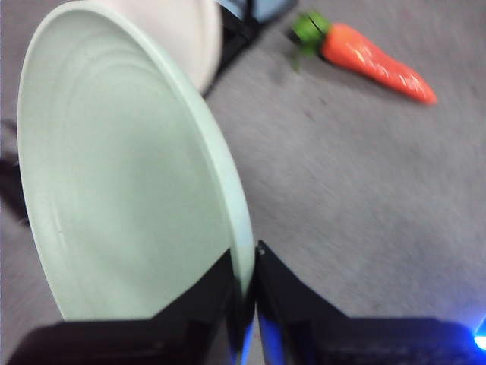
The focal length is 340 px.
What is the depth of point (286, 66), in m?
0.43
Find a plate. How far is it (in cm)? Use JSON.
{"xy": [135, 201], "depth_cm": 17.9}
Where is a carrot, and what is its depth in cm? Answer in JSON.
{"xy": [343, 46], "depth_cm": 38.6}
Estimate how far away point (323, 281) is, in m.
0.34
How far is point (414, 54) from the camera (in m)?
0.41
